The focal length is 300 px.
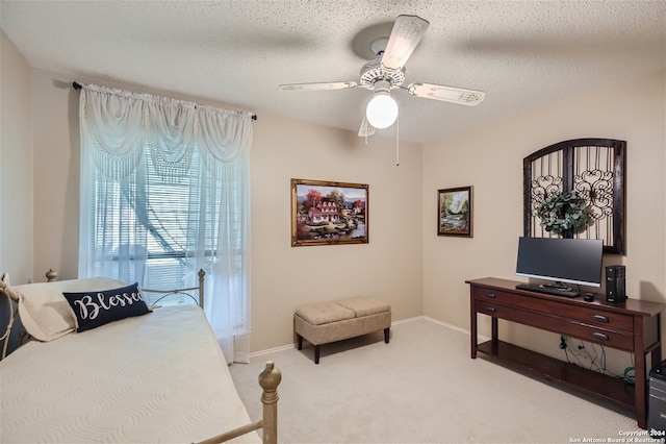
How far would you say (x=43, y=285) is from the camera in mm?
2018

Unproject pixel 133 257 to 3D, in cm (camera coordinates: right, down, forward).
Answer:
(-170, 31, 260)

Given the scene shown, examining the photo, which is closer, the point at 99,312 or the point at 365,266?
the point at 99,312

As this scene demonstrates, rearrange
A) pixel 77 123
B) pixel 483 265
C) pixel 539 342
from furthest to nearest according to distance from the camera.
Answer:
pixel 483 265, pixel 539 342, pixel 77 123

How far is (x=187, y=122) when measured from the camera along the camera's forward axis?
2.80 meters

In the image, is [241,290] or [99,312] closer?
[99,312]

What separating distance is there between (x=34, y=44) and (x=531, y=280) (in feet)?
15.1

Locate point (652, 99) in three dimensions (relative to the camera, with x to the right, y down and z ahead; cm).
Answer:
(253, -97, 241)

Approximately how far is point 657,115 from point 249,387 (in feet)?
13.0

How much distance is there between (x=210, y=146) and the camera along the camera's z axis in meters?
2.89

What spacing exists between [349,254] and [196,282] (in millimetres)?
1782

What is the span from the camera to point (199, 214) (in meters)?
2.87

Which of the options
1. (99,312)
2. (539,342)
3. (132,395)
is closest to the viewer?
(132,395)

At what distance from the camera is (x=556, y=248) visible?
9.02 feet

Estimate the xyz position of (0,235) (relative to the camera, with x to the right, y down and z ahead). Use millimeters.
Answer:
(-2039, 80, 1869)

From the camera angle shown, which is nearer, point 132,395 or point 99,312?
point 132,395

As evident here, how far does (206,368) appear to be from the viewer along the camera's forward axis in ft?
4.83

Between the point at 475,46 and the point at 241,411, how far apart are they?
7.99 ft

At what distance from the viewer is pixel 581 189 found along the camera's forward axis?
279 centimetres

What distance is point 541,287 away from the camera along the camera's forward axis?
273 centimetres

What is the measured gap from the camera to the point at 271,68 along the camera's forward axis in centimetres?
230

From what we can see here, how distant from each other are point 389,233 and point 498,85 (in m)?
2.16

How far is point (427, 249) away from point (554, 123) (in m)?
2.14
